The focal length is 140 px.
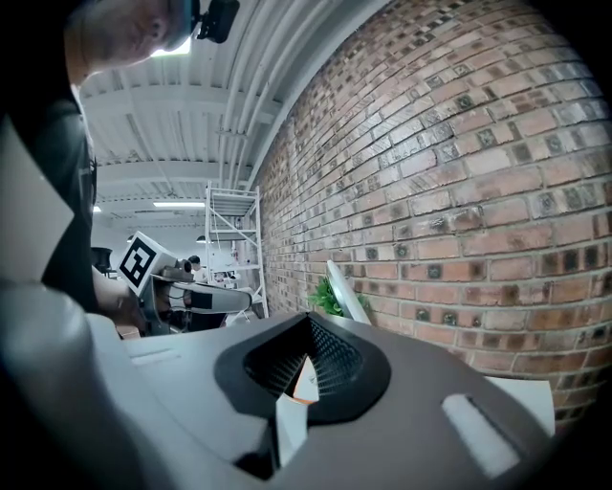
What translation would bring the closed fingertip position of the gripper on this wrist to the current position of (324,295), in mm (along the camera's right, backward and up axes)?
(64, -364, -124)

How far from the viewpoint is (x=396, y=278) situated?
0.400m

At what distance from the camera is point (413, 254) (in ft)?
1.164

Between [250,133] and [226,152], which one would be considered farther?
[226,152]

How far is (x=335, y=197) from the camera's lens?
62.0 centimetres

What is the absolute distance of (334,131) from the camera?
590 mm

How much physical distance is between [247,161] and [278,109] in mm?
1408

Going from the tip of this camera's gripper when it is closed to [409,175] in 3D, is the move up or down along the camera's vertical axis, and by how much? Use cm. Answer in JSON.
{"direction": "up", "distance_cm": 24.8}

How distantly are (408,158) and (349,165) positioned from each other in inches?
9.65

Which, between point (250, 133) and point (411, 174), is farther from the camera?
point (250, 133)

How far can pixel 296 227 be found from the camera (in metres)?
0.933

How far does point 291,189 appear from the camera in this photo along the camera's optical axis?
99.4 cm

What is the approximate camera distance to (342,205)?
0.586 meters

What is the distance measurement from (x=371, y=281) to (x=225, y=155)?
2796mm

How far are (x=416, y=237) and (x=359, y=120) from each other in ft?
1.661

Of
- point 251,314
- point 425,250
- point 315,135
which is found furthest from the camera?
point 251,314

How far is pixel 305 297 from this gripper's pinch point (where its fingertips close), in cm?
81.8

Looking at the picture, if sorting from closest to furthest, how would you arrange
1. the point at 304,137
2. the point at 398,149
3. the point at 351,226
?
the point at 398,149 → the point at 351,226 → the point at 304,137

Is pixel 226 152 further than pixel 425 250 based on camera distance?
Yes

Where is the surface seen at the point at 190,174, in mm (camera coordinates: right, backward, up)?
(-2172, -2100, 1270)

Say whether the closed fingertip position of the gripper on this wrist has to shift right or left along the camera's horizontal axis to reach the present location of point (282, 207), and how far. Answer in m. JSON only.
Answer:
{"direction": "left", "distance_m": 0.197}

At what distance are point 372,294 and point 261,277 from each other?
4.529 ft

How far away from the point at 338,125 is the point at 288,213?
656 mm

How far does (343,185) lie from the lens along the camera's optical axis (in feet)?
1.881

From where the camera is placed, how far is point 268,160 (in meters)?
1.473

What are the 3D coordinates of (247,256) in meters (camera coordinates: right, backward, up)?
(-1.091, -2.479, -0.234)

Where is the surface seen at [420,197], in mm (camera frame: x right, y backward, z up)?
(308, -328, 125)
